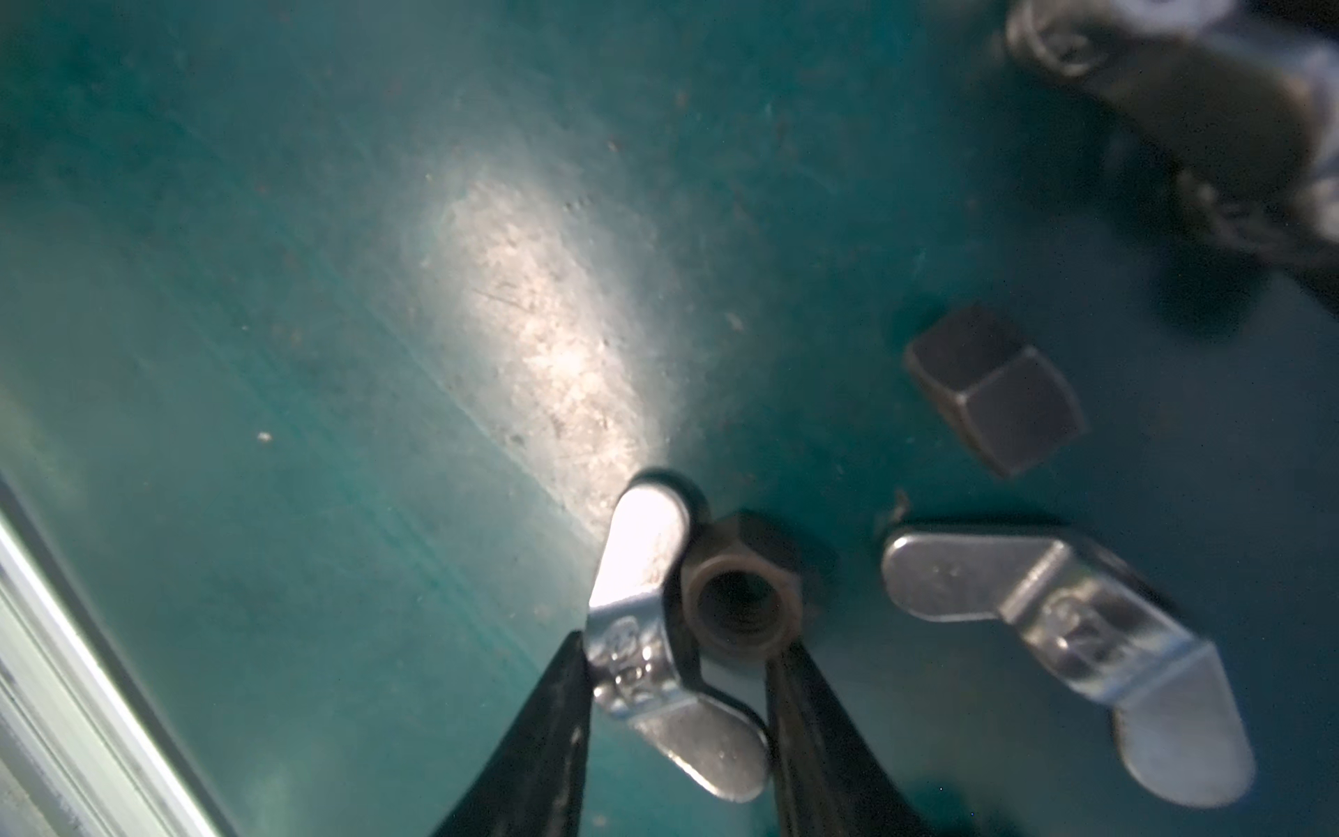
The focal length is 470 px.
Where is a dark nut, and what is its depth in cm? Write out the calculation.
Location: (750, 614)
Edges: (681, 593), (800, 582)
Size in the image = √((800 − 681)² + (593 − 582)²) = 120 px
True size ≈ 2.0 cm
Depth = focal length × true size / size in the image = 470 × 2.0 / 120 = 7.8 cm
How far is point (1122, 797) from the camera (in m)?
0.088
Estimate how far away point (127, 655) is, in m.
0.135
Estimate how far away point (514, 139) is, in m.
0.080
